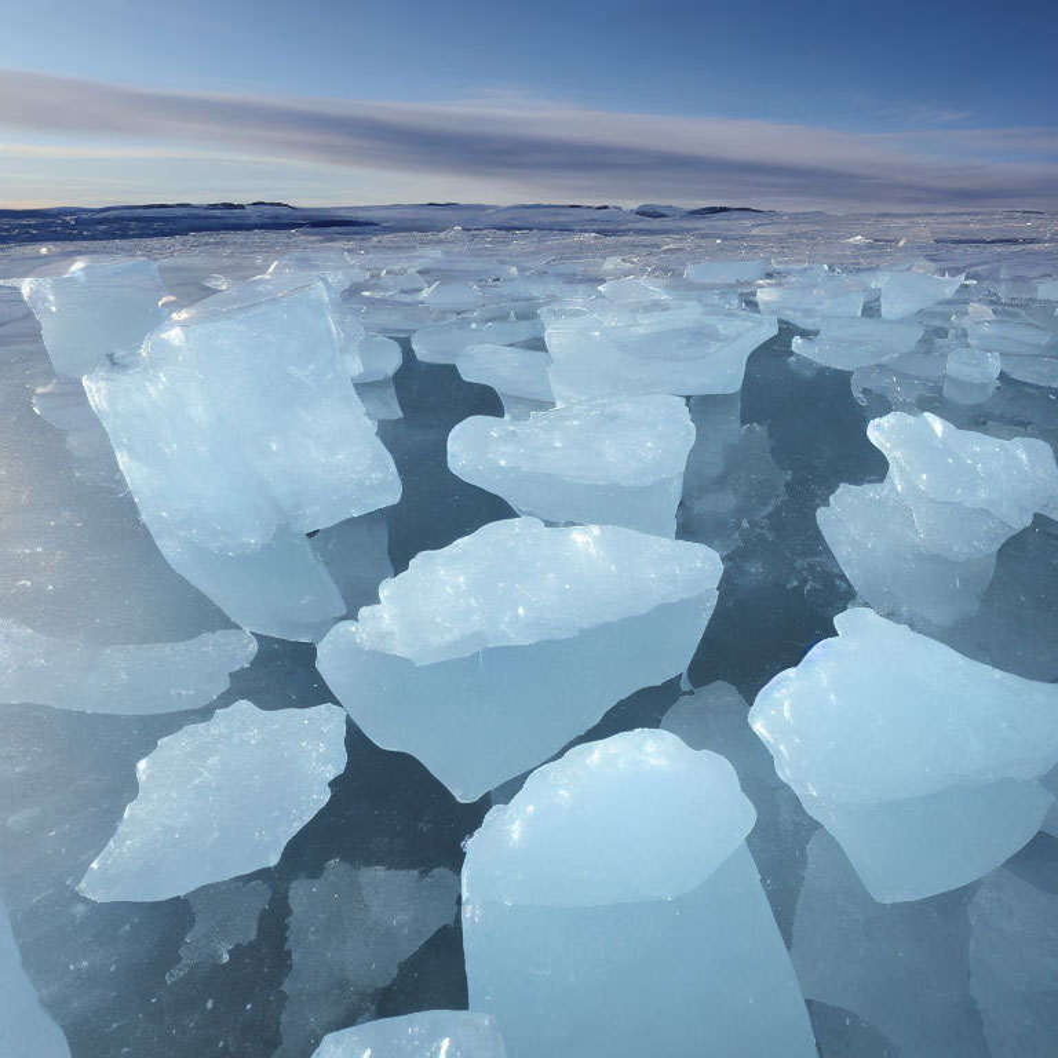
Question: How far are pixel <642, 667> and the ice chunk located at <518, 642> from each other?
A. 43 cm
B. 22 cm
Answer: B.

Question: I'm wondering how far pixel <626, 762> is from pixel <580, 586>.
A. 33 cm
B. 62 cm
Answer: A.

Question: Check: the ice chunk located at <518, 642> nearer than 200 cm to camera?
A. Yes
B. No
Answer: A.

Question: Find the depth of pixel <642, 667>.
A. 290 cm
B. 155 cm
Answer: B.

